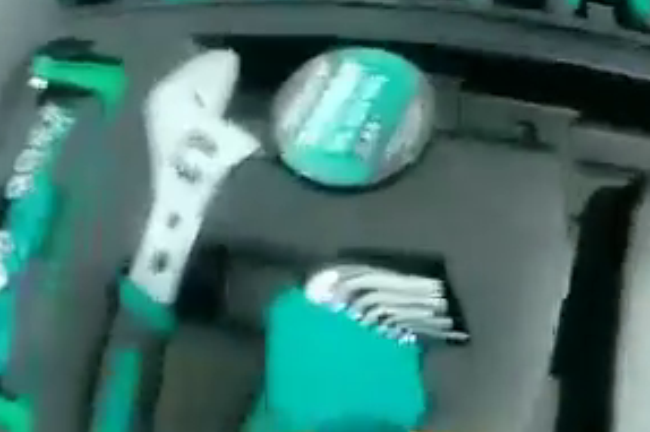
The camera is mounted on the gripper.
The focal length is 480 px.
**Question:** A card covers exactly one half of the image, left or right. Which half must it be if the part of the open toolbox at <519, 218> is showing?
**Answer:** Left

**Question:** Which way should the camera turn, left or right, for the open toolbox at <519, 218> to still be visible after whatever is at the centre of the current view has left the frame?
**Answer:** Right

